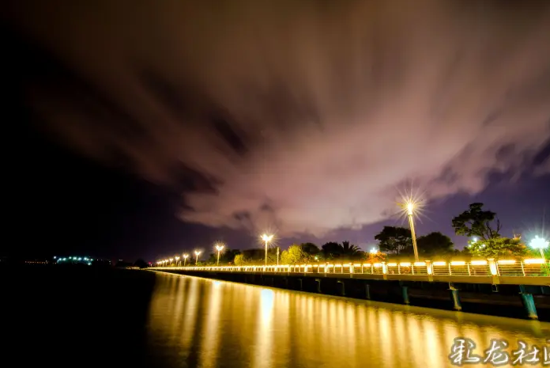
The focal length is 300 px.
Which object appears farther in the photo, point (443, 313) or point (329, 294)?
point (329, 294)

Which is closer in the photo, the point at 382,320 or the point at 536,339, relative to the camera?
the point at 536,339

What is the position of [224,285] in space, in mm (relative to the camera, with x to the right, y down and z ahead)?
(-12810, 25544, 72737)

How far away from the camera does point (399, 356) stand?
13989 mm

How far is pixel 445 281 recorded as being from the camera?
2824 cm

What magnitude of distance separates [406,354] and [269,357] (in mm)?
6499

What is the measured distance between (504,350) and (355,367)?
27.2ft

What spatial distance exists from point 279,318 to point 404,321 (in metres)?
9.75

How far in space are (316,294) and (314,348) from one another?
3570 cm

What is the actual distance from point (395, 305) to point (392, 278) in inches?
169

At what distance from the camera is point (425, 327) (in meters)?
21.0

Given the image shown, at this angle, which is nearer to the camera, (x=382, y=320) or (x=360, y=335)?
(x=360, y=335)

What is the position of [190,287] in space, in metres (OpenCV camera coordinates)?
(-17.70, 21.99, 60.88)

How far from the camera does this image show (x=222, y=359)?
43.3 feet

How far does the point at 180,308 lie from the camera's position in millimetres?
31231

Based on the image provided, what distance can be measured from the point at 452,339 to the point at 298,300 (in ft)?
76.7

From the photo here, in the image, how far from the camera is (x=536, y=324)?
76.3 ft

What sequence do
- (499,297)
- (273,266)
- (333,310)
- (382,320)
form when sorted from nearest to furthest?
(382,320)
(333,310)
(499,297)
(273,266)

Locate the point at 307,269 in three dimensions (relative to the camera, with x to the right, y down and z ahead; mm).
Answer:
(6710, 18273, 62276)

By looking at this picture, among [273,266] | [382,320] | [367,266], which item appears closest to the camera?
[382,320]

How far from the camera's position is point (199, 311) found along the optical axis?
94.6 feet

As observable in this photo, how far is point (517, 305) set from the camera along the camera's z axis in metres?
37.4

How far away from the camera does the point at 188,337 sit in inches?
697
